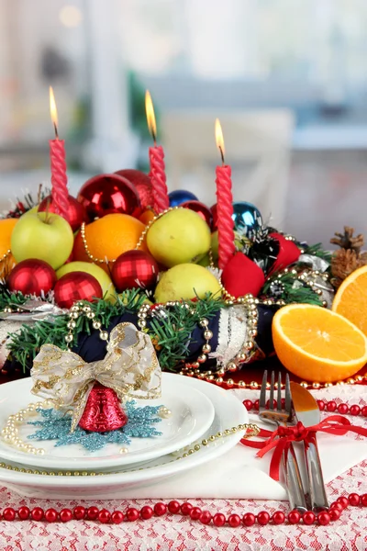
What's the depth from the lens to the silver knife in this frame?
Roughly 101.2 centimetres
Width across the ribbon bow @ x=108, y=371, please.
Roughly 11.9 centimetres
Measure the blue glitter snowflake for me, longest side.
Roughly 12.6 centimetres
